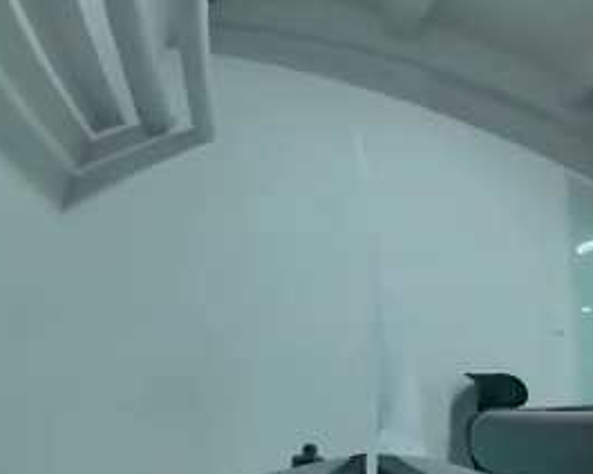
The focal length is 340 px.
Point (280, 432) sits 1.1 metres from the camera.
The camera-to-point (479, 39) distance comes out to 2.0 metres.
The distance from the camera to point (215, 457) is 1.1 metres.
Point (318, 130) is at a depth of 1.6 metres.
